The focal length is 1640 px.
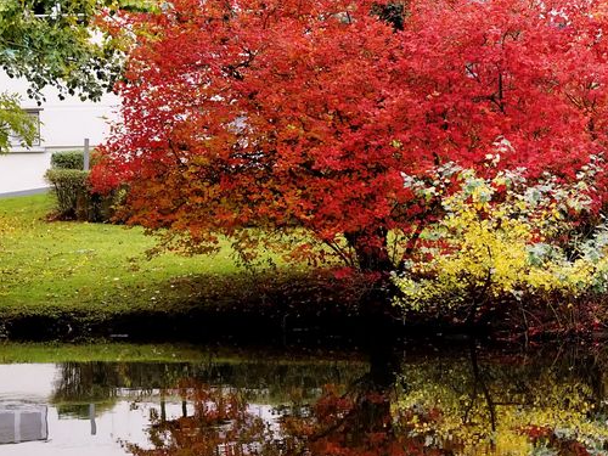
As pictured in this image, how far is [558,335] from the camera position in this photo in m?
22.2

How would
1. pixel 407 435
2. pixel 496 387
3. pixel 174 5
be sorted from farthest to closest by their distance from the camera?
pixel 174 5
pixel 496 387
pixel 407 435

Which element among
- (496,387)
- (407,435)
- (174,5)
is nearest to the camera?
(407,435)

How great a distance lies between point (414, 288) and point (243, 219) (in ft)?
8.24

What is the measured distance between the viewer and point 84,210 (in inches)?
1307

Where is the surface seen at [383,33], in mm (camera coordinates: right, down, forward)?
(1055, -2567, 21846)

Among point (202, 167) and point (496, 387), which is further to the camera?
point (202, 167)

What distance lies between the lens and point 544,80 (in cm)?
2135

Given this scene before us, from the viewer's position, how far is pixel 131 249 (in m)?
28.8

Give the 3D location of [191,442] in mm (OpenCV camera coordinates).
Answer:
(-1098, 2088, 16046)

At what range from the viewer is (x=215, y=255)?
91.8 ft

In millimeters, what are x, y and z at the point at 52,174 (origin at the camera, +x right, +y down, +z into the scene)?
(-5072, -1072, 33775)

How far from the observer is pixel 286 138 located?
21918 millimetres

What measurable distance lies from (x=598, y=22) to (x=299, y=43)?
394 centimetres

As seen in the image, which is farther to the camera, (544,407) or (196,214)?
(196,214)

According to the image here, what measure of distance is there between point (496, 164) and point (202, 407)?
532cm

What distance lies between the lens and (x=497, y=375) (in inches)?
780

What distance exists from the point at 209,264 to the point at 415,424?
1129 centimetres

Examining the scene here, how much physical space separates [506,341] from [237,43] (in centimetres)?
544

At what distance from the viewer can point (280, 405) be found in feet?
58.8

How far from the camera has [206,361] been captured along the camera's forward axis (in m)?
22.0

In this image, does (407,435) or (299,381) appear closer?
(407,435)

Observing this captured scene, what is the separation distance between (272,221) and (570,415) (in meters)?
6.85
